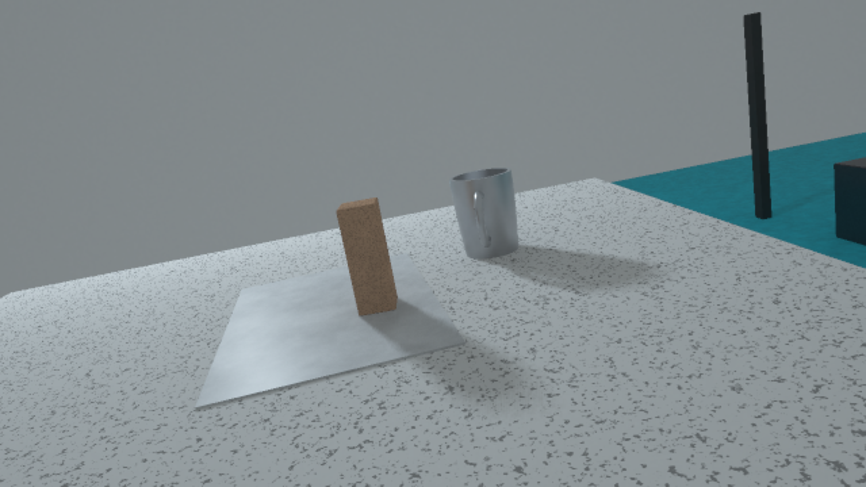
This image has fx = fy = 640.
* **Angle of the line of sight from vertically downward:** 77°
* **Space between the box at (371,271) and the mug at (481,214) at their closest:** 0.11 m
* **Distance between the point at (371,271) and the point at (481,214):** 0.16 m
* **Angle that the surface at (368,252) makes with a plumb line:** 0°
